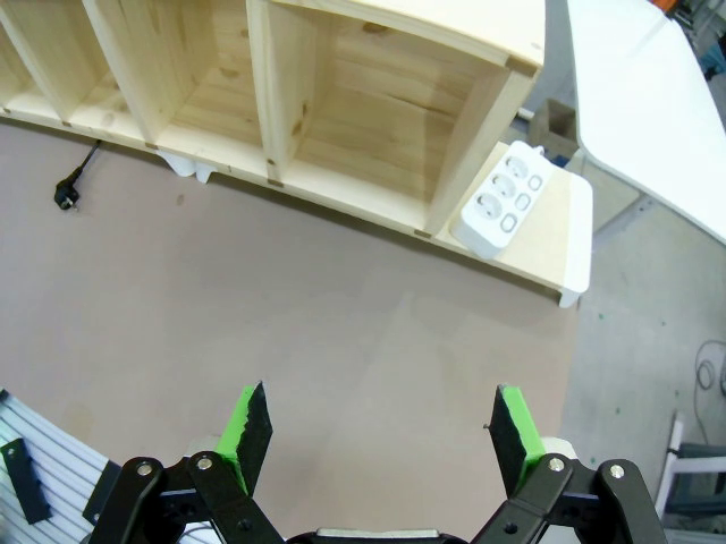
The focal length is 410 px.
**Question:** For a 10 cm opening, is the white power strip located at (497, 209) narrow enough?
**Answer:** Yes

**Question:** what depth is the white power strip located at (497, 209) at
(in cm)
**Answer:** Approx. 48.8 cm

